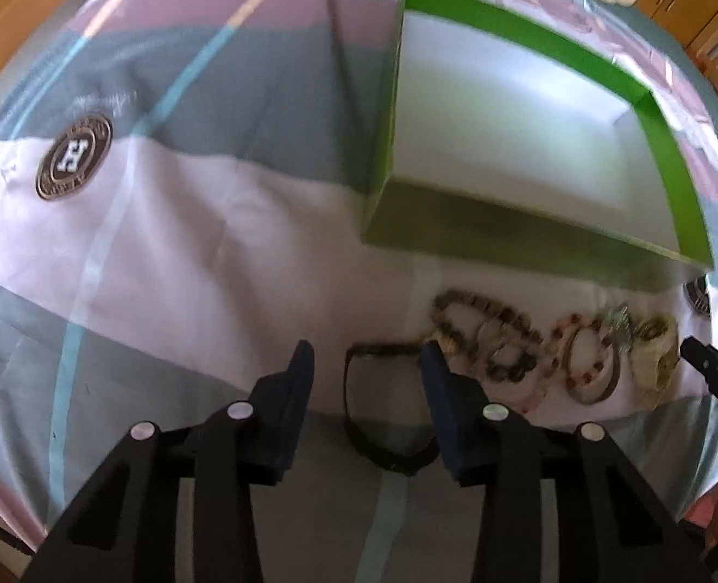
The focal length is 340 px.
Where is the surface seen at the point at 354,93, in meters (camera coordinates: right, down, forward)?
(-0.004, -0.145, 0.216)

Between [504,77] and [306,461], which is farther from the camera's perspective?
[504,77]

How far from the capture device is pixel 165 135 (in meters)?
0.186

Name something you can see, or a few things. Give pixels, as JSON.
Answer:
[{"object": "black band", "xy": [366, 441]}]

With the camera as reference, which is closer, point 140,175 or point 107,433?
point 107,433

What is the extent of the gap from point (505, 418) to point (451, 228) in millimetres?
104

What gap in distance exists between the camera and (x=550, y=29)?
18.2 centimetres

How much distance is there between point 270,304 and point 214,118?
0.459 ft

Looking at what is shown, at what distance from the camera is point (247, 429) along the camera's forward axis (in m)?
0.074

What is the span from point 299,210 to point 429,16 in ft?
0.660

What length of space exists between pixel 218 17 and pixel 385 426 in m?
0.379

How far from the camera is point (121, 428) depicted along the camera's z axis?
0.475 feet

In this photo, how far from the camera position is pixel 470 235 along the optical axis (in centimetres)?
16.0

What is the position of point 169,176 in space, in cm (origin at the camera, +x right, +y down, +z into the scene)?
(-12.2, -7.1, 17.9)

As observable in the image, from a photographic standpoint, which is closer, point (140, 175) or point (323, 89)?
point (140, 175)

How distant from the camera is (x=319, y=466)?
0.518ft

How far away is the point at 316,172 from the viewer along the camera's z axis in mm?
196

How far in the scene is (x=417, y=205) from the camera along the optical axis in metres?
0.138
